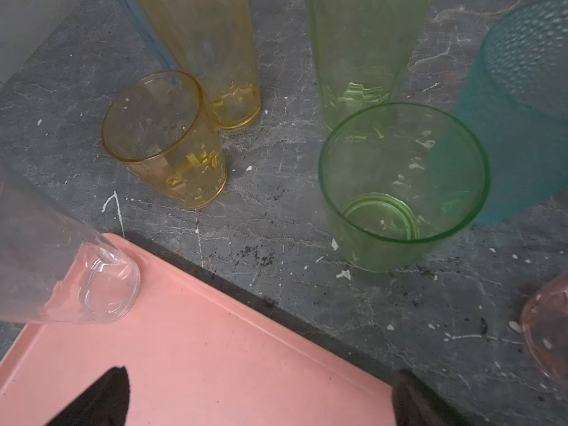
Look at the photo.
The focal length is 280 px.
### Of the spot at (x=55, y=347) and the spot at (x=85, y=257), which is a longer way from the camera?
The spot at (x=55, y=347)

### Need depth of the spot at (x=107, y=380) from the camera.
8.0 cm

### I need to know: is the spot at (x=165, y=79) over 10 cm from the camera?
Yes

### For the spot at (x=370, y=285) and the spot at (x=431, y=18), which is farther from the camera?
The spot at (x=431, y=18)

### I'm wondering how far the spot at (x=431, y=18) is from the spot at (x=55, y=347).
49.1 cm

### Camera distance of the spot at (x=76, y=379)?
21.7 cm

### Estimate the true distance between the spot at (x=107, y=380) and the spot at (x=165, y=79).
20.9 cm

